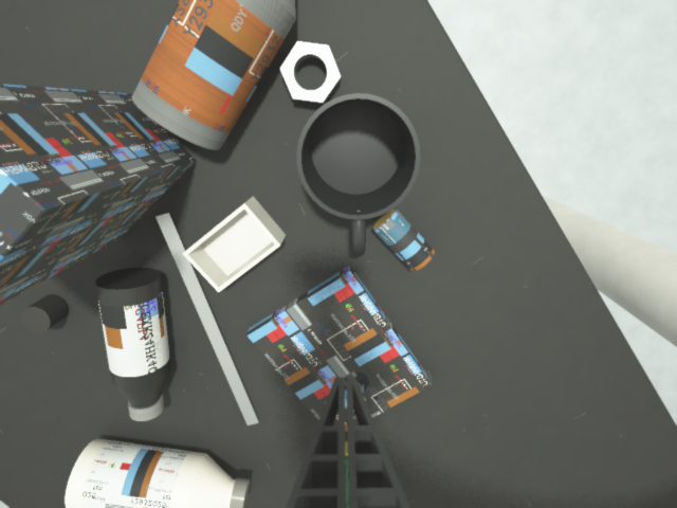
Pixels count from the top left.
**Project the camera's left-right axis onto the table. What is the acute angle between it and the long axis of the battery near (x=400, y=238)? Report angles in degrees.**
Roughly 47 deg.

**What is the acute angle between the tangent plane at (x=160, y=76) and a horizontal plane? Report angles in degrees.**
Roughly 25 deg.

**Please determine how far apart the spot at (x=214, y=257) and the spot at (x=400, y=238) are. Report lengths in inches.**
Roughly 6 inches.

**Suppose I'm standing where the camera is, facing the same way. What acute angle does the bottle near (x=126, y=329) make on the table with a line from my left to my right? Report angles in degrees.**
Roughly 88 deg.

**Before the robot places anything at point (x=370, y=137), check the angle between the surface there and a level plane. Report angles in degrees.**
Roughly 0 deg.

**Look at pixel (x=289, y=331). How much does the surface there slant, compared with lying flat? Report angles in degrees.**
Roughly 0 deg.

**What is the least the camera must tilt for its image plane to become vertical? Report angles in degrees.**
Roughly 71 deg.

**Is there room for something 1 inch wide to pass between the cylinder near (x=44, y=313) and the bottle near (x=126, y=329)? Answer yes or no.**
Yes.

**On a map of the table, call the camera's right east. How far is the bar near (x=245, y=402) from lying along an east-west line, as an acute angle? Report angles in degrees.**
Roughly 74 deg.

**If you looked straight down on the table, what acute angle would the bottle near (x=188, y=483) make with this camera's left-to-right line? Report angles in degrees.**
Roughly 9 deg.

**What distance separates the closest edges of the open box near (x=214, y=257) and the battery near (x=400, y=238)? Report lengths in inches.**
Roughly 3 inches.

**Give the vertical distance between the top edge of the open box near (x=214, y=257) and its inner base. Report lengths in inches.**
Roughly 1 inch.

